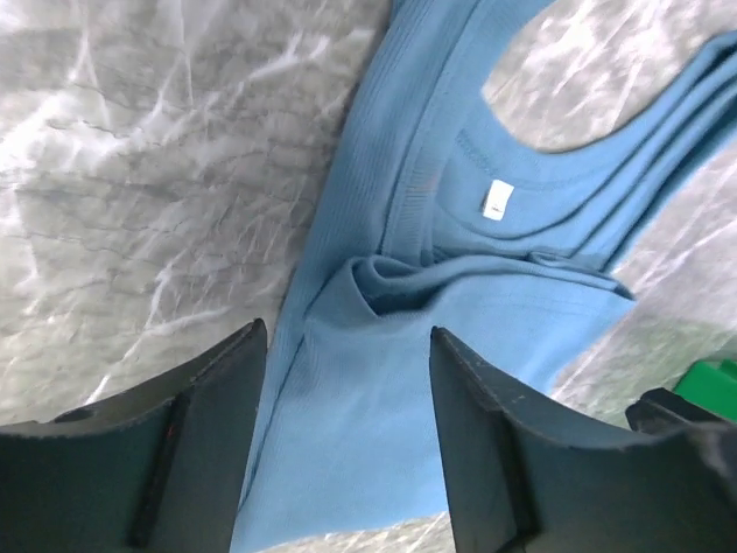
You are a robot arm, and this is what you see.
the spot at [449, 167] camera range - 182 millimeters
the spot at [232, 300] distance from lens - 170 millimeters
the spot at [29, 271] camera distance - 132 millimeters
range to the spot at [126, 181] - 133 millimeters
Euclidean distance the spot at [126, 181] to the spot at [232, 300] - 56 millimeters
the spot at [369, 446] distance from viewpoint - 230 millimeters
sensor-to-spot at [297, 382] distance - 190 millimeters
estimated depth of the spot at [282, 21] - 131 millimeters
